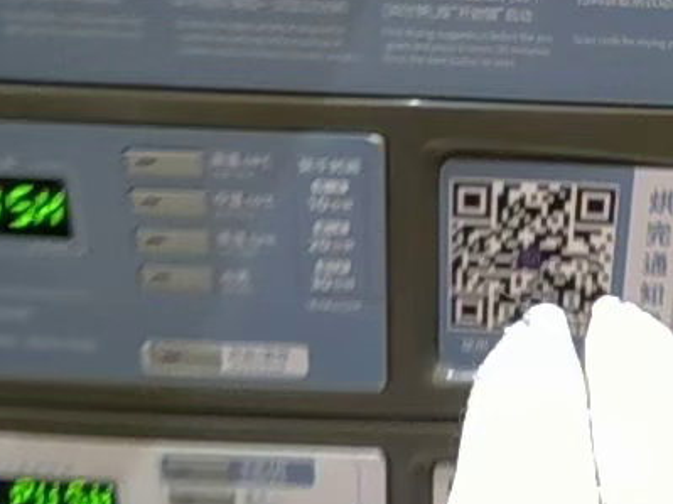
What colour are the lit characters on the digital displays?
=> The lit characters are green.
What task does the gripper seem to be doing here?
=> It seems to be reaching toward the control panel of a machine, perhaps to operate it.
Please verify whether the lens is less than 20 cm from the surface at 31,449. Return a boolean.
=> False
The QR label @ 532,257 is how far from the camera?
=> 40.6 cm.
What's the camera depth reading for the surface at 353,86?
=> 38.6 cm.
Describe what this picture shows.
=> A blurry close-up shows blue-grey machine control panels with buttons, lit displays and a printed square code, with two white gripper fingers at the lower right.
